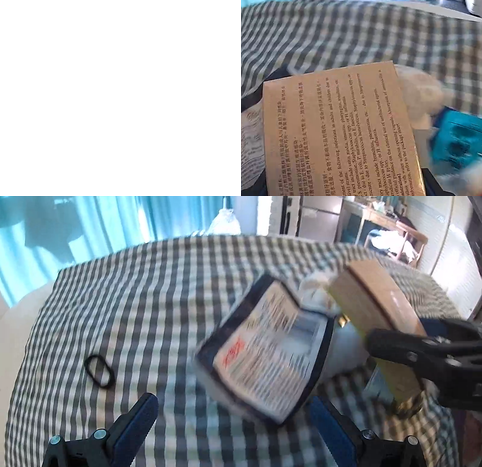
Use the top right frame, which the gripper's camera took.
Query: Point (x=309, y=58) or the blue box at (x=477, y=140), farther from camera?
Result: point (x=309, y=58)
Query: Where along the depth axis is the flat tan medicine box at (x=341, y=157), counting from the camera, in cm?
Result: 9.4
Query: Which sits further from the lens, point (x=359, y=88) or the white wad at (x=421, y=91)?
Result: white wad at (x=421, y=91)
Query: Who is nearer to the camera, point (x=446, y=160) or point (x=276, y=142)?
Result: point (x=276, y=142)
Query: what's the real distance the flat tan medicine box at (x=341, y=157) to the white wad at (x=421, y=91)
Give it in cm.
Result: 9.2
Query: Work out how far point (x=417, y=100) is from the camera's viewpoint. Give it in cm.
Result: 15.7
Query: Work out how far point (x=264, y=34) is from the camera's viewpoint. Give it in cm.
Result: 30.6
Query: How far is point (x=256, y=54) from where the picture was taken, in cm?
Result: 28.2
